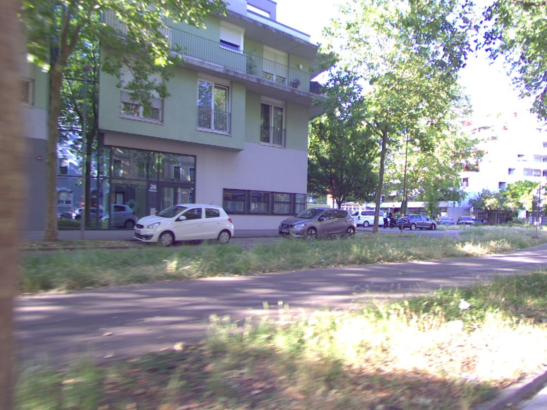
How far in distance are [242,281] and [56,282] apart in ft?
8.99

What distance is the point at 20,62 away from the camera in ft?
5.82

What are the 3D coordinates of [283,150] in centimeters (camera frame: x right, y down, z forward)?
(61, -322, 2609)

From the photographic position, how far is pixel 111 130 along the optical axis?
1916 centimetres

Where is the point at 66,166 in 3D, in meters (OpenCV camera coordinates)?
(-24.03, -4.27, 49.54)

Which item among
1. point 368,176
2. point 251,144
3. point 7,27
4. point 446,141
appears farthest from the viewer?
point 446,141

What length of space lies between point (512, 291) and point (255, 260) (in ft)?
15.1

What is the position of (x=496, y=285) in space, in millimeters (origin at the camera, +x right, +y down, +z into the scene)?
(3847, 1345, 7132)

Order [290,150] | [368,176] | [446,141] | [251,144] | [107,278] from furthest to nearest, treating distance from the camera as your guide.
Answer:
[446,141], [368,176], [290,150], [251,144], [107,278]

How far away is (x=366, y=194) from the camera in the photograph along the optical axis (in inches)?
1293

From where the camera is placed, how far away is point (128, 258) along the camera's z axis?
8.17m

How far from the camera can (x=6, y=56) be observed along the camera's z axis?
170 centimetres

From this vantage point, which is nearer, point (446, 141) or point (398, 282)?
point (398, 282)

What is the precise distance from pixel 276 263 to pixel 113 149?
1684 centimetres

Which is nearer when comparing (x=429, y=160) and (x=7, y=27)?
(x=7, y=27)

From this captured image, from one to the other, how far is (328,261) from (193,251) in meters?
3.00

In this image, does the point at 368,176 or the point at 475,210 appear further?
the point at 475,210

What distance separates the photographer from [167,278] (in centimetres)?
691

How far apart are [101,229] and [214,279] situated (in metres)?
13.6

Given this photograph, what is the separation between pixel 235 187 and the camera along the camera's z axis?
23.9 metres

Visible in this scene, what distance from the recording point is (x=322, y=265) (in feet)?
29.7

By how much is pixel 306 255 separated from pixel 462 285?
139 inches

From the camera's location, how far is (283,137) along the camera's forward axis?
86.4 feet
